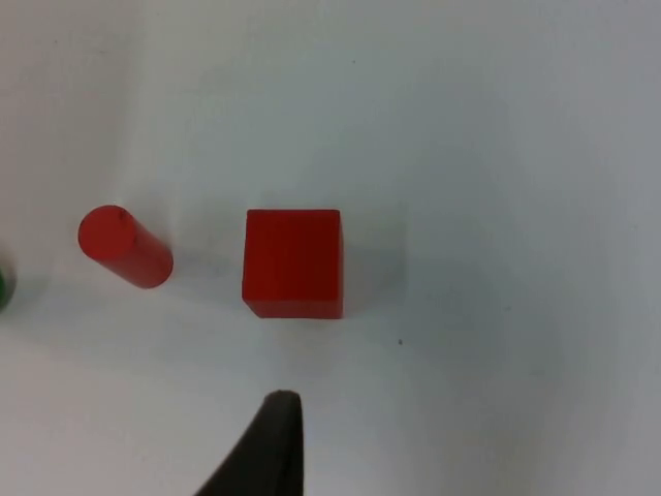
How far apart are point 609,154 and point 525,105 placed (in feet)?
0.184

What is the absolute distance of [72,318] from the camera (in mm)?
359

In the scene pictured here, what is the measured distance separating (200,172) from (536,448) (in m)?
0.243

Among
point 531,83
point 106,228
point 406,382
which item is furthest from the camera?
point 531,83

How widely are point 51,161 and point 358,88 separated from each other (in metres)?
0.193

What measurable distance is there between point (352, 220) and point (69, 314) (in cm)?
17.0

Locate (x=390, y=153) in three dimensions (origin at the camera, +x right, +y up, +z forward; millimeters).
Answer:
(37, 67, 375)

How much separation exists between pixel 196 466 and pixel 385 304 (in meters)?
0.132

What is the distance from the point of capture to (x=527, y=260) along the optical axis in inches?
13.84

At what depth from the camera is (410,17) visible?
1.313 feet

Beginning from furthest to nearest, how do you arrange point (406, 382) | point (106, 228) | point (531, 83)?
point (531, 83), point (406, 382), point (106, 228)

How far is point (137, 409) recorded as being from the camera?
342 millimetres

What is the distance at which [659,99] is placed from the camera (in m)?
0.374

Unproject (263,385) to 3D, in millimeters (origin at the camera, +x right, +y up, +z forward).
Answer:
(-36, -65, 342)

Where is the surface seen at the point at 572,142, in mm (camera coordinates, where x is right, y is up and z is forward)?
(142, 72, 370)

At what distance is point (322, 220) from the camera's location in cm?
31.1

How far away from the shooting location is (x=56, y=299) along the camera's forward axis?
363 mm

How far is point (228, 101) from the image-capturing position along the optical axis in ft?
1.284

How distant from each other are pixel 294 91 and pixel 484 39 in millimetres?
122

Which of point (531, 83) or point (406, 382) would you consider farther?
point (531, 83)

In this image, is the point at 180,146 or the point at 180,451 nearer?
the point at 180,451

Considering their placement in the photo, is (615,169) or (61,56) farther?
(61,56)

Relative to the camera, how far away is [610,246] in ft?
1.151
